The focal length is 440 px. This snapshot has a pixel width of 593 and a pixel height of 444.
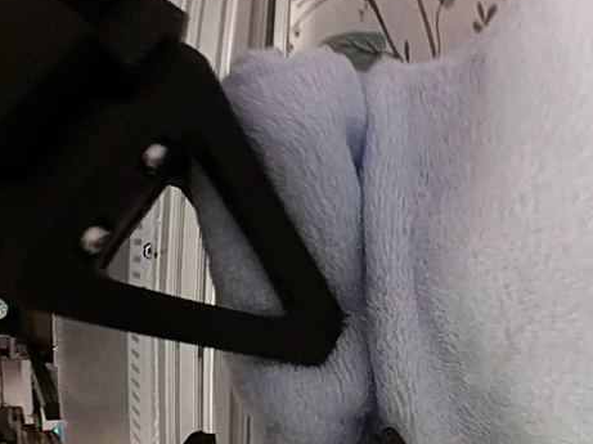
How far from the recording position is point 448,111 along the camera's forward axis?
0.328ft

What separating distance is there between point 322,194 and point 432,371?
49 millimetres

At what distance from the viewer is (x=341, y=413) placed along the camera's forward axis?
100mm

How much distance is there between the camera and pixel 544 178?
0.267 ft

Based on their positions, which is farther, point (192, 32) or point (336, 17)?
point (192, 32)

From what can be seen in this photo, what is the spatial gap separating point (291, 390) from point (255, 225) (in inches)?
1.61

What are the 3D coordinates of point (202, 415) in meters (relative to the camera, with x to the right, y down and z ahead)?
(-0.048, 0.099, 0.207)

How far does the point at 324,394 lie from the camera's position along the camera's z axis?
10.0cm

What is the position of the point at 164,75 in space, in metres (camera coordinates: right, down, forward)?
(-0.028, -0.032, 0.088)

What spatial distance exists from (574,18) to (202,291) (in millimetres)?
191

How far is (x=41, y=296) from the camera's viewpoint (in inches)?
2.94

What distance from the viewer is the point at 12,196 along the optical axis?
2.84 inches

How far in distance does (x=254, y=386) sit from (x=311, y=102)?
70mm

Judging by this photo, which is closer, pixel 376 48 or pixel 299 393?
pixel 299 393

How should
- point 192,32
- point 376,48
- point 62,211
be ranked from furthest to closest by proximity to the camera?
point 192,32 > point 376,48 > point 62,211

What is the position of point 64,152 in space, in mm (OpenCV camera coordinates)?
(-46, -14, 78)

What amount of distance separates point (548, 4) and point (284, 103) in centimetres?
6.7

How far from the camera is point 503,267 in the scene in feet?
0.28

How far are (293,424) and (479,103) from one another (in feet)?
0.29

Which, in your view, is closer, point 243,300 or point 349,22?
point 243,300

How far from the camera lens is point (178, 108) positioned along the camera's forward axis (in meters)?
0.09

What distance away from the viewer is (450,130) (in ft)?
0.32

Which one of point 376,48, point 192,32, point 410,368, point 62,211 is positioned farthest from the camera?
point 192,32
